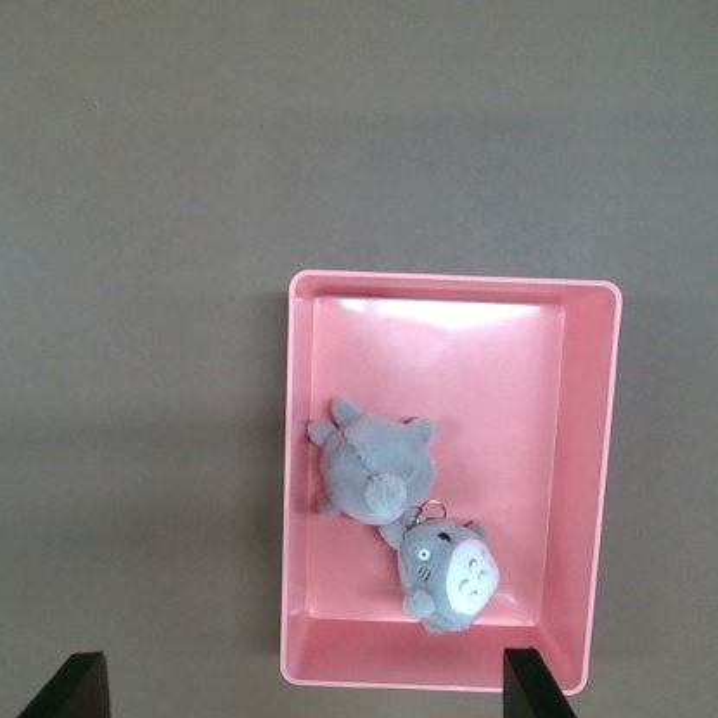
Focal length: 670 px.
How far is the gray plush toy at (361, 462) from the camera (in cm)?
55.2
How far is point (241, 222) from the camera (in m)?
0.574
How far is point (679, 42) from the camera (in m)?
0.546
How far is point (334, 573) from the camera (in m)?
0.617
